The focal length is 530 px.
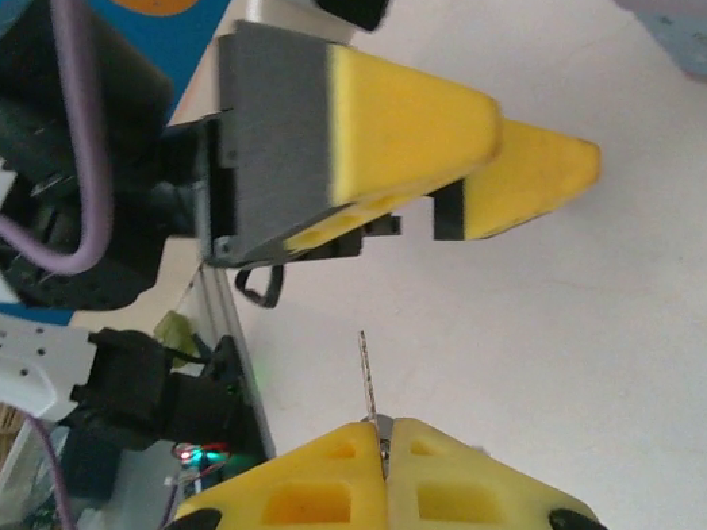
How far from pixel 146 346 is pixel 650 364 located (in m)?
0.39

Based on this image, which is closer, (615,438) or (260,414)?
(615,438)

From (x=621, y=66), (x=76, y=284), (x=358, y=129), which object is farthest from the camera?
(x=621, y=66)

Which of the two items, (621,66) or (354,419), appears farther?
(354,419)

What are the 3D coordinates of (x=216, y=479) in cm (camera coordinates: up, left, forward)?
(-19.3, 12.3, 48.3)

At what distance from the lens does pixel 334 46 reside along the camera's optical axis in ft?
0.36

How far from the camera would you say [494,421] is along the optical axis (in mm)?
275

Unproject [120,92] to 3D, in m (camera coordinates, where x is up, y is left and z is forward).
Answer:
(0.064, 0.086, 0.197)

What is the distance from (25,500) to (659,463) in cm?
98.3

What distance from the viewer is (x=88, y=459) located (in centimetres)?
70.0

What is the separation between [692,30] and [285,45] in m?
0.18

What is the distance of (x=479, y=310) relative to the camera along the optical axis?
31.2 centimetres

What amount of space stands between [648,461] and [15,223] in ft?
0.96

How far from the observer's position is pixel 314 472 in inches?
2.89

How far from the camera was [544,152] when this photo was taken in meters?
0.20

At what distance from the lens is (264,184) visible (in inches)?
4.98

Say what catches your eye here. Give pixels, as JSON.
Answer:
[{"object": "key", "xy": [368, 372]}]

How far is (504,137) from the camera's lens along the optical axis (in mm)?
212
